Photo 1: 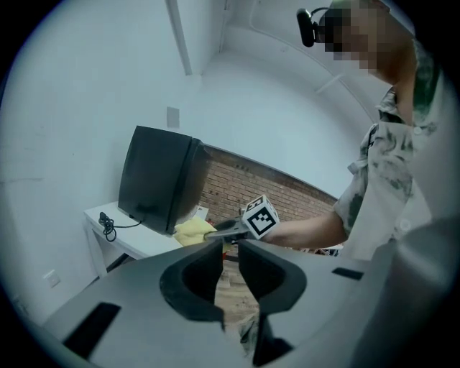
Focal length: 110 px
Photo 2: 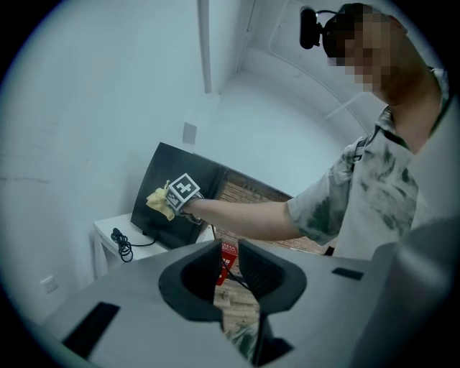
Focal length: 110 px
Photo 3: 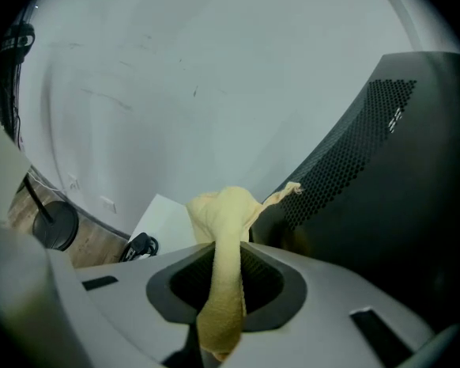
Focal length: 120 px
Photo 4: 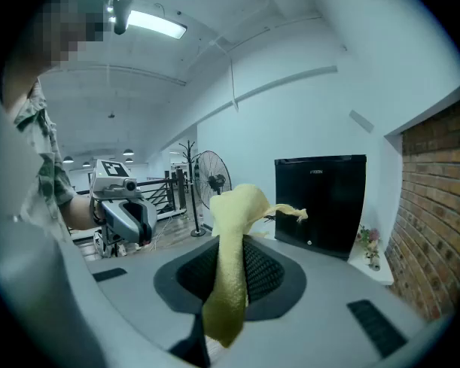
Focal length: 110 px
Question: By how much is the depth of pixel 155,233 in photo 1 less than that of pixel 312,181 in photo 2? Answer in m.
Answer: 0.859 metres

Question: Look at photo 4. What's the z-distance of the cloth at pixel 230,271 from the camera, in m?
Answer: 0.084 metres

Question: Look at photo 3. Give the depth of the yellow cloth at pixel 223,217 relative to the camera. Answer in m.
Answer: 0.111 metres

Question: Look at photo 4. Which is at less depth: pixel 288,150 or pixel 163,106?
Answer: pixel 288,150

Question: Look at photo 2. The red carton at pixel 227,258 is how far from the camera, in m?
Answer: 1.106 metres

